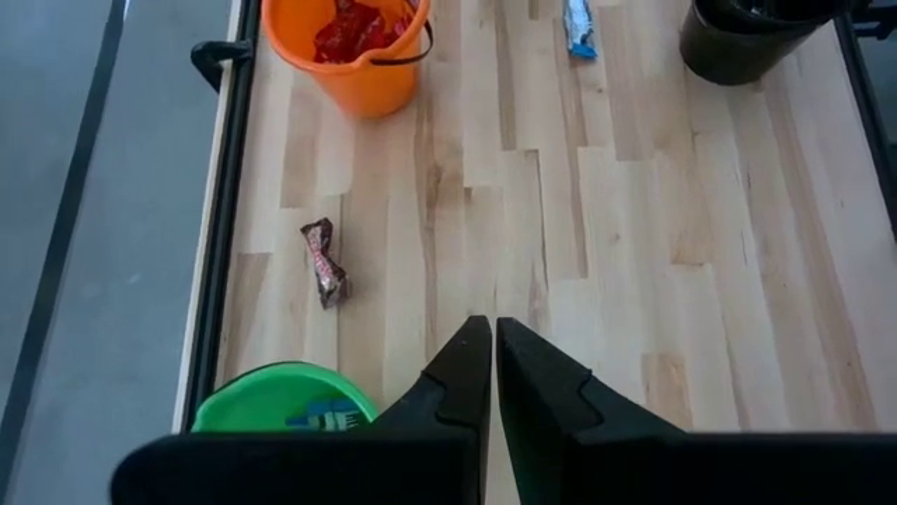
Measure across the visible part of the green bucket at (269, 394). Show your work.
Real span ≈ 12.0 cm
Edge pixels: (203, 402), (361, 390)
Apparent span = √((361 - 203)² + (402 - 390)²) = 158 px
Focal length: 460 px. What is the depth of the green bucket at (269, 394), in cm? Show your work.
Distance from the camera = focal length × real span / apparent span = 460 × 12.0 / 158 = 34.9 cm
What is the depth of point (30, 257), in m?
1.489
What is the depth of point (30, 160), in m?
1.591
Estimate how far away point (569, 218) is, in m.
0.502
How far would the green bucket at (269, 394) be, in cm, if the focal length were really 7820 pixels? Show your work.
Distance from the camera = focal length × real span / apparent span = 7820 × 12.0 / 158 = 593.9 cm
